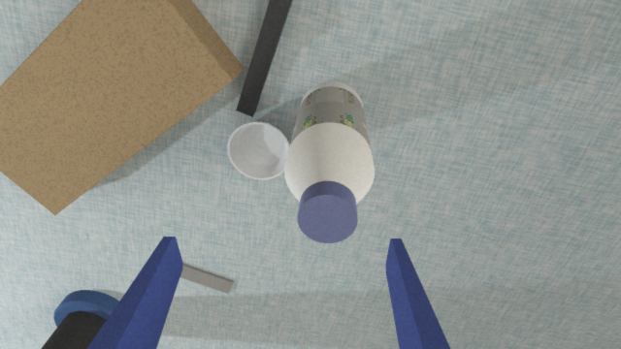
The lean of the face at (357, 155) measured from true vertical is 25°.
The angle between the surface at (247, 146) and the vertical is 90°.
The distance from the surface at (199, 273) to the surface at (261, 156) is 173 mm.
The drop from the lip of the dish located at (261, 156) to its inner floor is 14 mm.
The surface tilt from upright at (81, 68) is 90°.
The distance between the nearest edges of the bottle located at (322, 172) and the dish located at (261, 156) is 13 mm.
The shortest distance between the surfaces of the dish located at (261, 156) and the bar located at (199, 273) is 153 mm.
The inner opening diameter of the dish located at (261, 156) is 52 mm.
